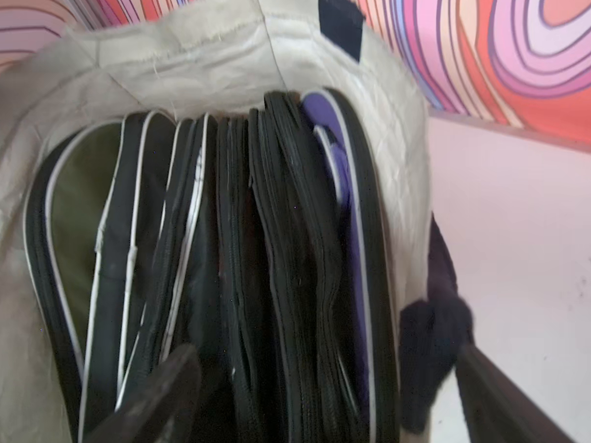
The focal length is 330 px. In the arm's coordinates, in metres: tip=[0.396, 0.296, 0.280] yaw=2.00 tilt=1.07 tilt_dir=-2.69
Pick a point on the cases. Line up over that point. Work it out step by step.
Cases: at (278, 215)
Spot straight below the gripper: (333, 406)
Offset right in the image ≈ -0.038 m
Offset up in the image ≈ 0.100 m
Image right, in the arm's axes = (cos(yaw), sin(yaw)) = (cos(2.00), sin(2.00)) = (-0.416, 0.909)
Image up, in the arm's axes = (-sin(yaw), cos(yaw)) = (-0.909, -0.416)
Move = offset right × image right + offset up × image up = -0.038 × (-0.416, 0.909) + 0.100 × (-0.909, -0.416) = (-0.075, -0.076) m
Goal = tip + move = (0.396, 0.296) + (-0.075, -0.076) = (0.321, 0.220) m
Length of the move = √((-0.075)² + (-0.076)²) = 0.107 m
Lined up before moving (within 0.02 m)? 0.107 ≥ 0.02, so no
